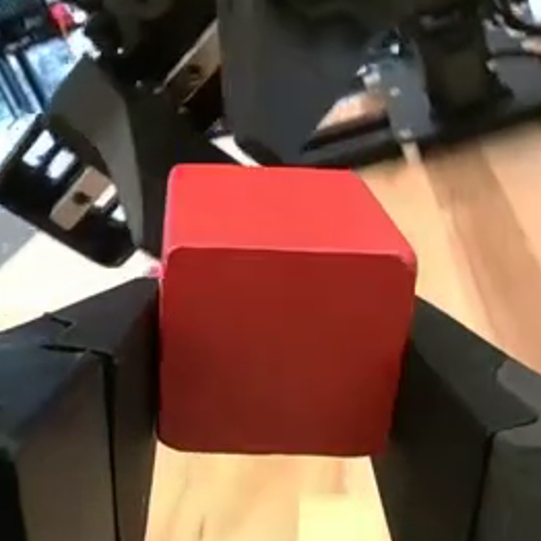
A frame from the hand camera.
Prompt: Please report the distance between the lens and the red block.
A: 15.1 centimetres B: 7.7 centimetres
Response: B

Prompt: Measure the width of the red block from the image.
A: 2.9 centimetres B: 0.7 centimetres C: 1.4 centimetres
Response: A

